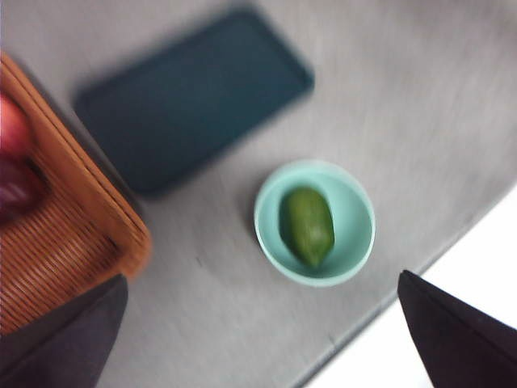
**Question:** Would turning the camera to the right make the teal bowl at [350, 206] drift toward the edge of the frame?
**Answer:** no

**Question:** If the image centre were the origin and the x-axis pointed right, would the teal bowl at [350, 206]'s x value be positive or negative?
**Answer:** positive

